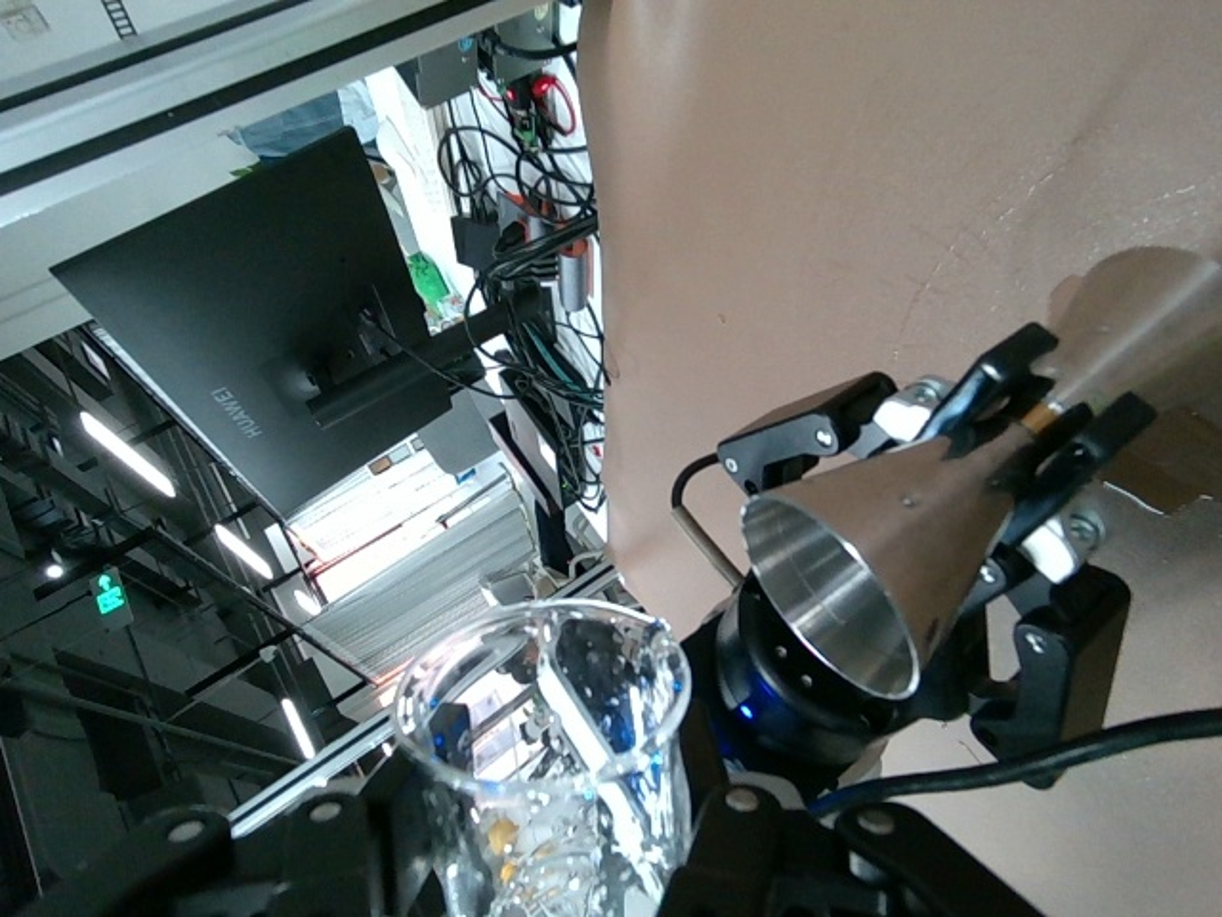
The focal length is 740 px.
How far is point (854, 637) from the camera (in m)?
0.167
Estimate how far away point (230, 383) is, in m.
0.876
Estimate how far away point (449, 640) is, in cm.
14.9
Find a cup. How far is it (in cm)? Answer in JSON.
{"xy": [537, 717], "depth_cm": 15.8}
